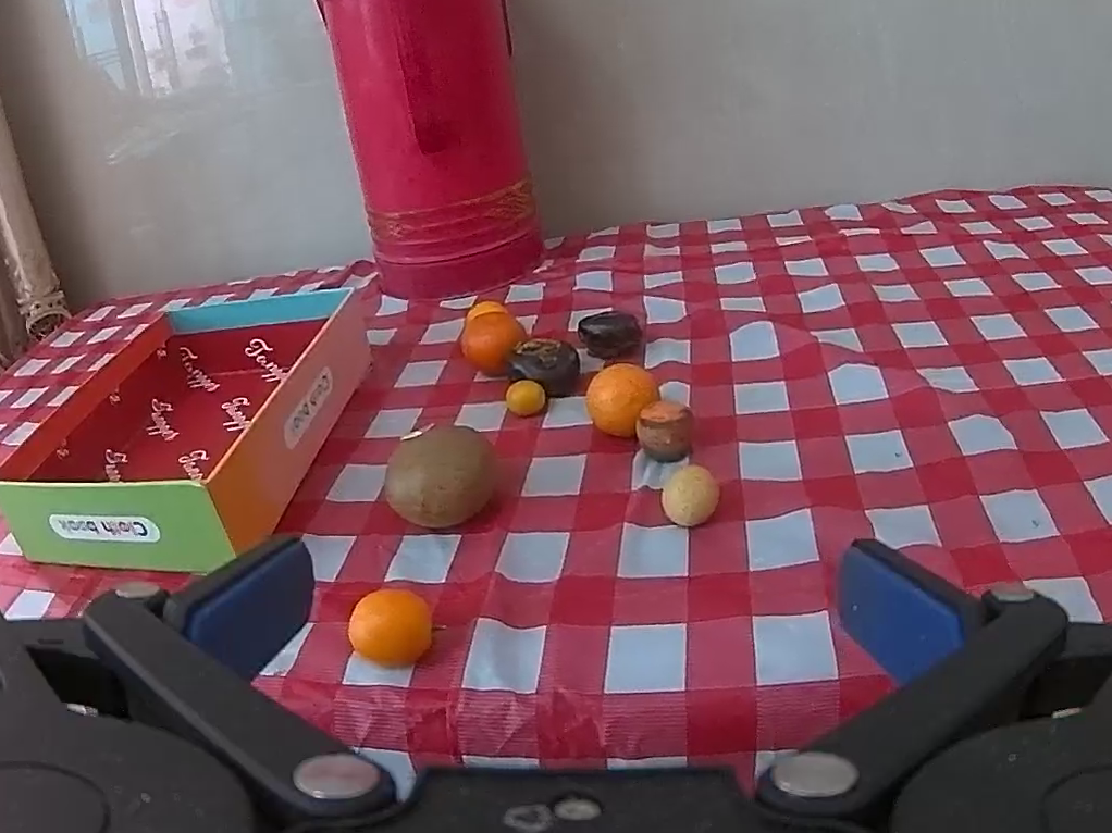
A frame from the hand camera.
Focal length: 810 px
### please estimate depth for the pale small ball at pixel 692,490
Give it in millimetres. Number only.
350

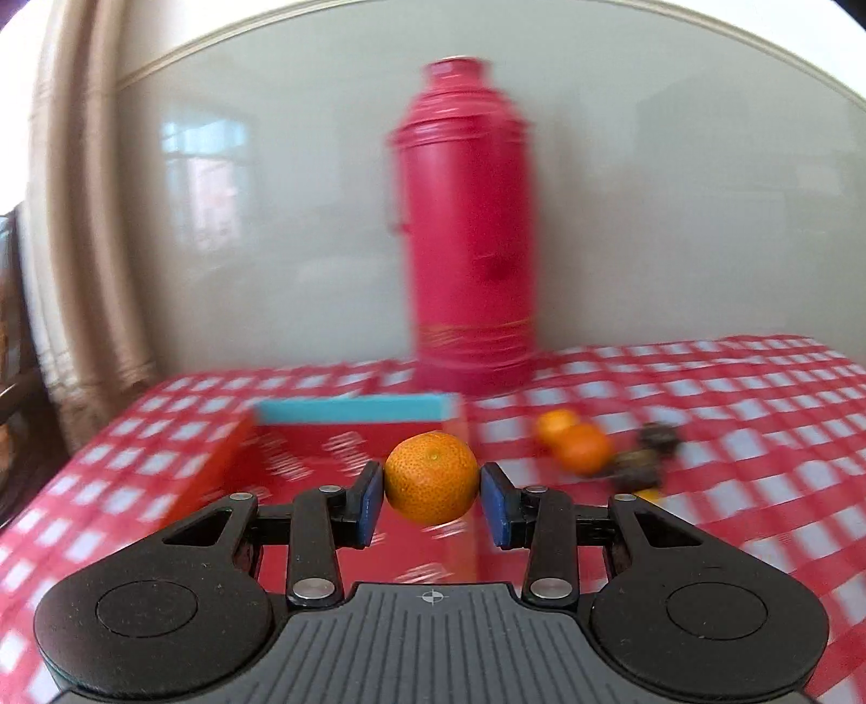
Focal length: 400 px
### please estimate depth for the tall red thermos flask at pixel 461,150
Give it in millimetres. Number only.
322

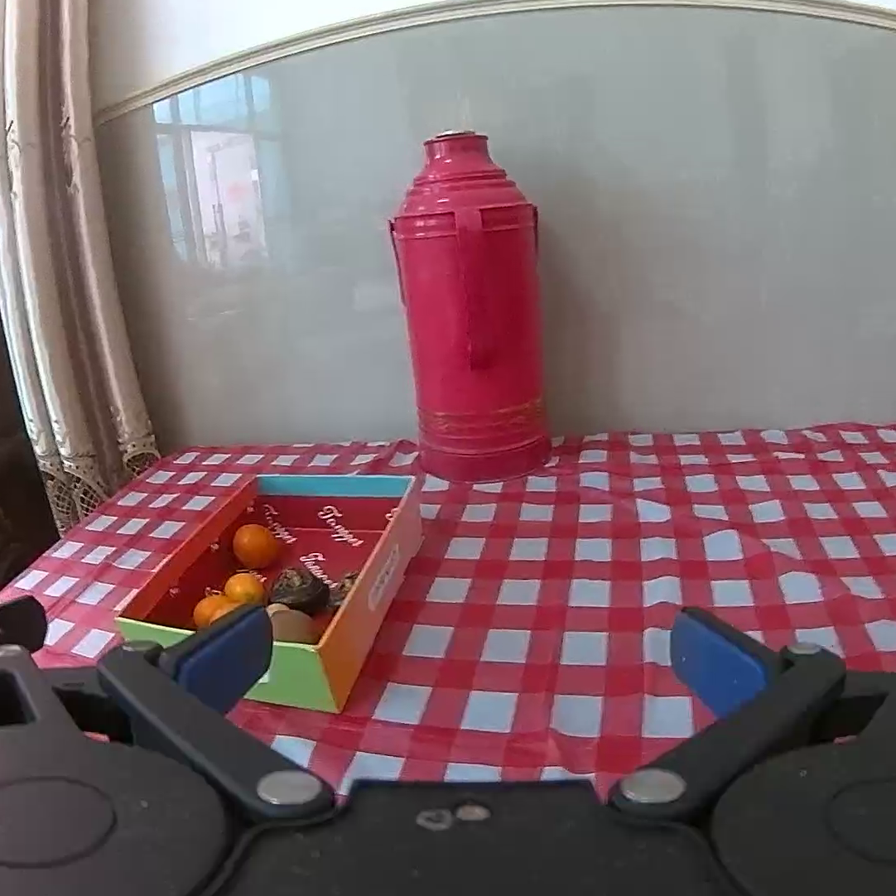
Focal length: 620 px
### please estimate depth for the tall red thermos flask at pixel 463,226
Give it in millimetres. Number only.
528

